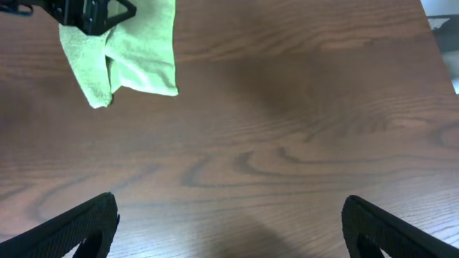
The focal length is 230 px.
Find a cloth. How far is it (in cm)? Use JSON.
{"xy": [120, 58], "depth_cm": 39.8}
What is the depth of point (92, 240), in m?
0.082
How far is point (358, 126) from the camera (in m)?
0.440
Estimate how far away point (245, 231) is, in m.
0.378
